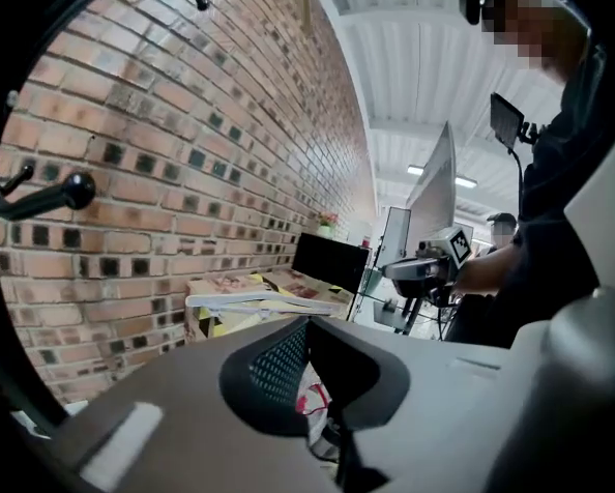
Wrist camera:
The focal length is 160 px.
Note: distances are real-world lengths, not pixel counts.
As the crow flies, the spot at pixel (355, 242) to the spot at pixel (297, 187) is 97.6 cm.
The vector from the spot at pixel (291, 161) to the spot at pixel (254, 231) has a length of 37.4 cm.
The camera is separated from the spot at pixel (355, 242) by 154.7 cm.
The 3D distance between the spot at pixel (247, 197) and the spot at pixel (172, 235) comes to 28.3 cm.
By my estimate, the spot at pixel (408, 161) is 249.0 cm from the camera.
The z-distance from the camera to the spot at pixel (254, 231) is 60.8 cm.
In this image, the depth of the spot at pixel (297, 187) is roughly 78.0 cm.
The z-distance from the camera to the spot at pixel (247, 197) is 53.0 cm.
